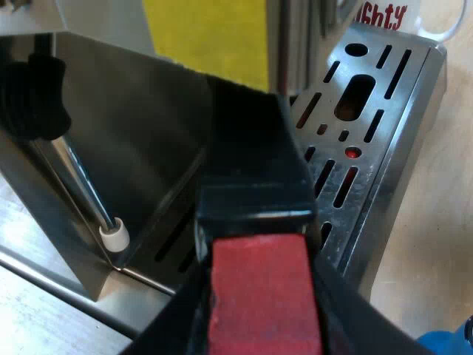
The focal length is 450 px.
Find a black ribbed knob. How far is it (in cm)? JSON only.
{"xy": [33, 96], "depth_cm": 15.0}
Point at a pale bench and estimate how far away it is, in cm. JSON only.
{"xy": [429, 237], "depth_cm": 32.0}
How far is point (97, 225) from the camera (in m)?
0.220
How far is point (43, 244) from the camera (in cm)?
26.4
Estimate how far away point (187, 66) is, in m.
0.088
